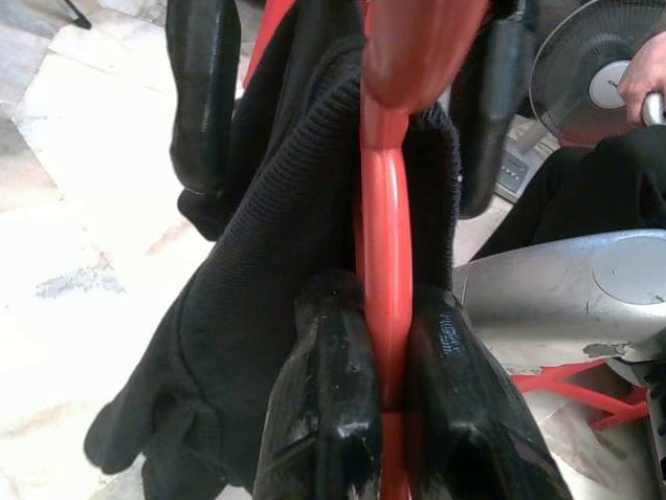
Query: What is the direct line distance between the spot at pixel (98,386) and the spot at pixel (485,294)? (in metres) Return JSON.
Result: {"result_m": 0.659}
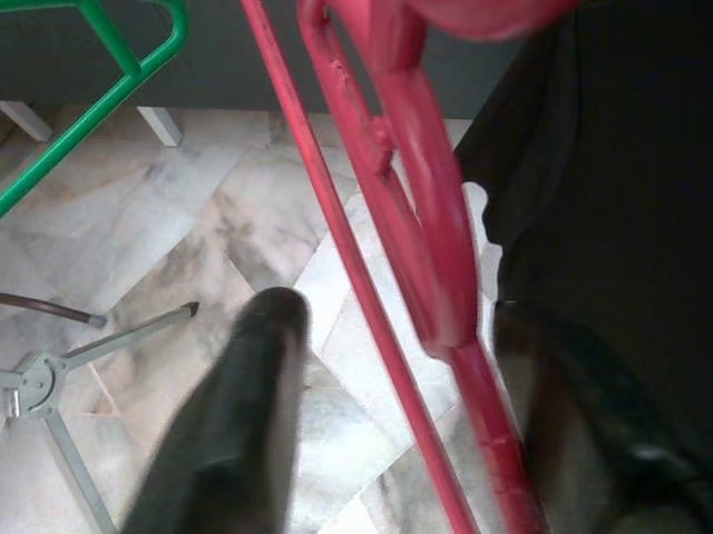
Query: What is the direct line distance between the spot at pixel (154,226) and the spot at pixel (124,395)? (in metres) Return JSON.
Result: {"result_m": 0.370}
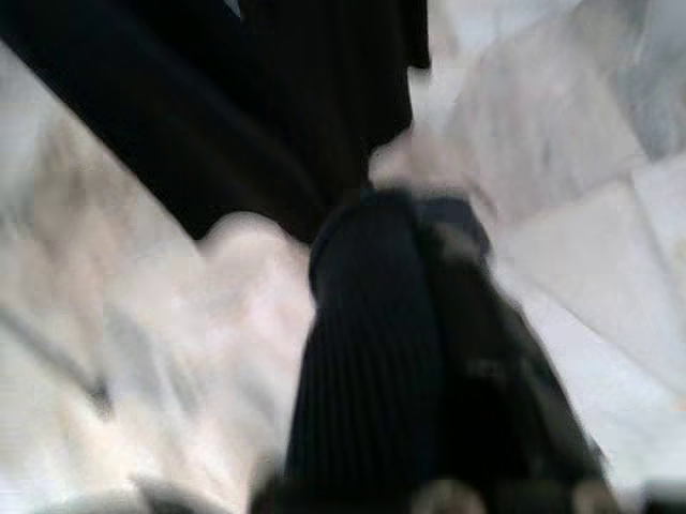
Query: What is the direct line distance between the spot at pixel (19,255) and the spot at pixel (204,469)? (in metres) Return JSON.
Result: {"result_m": 0.578}
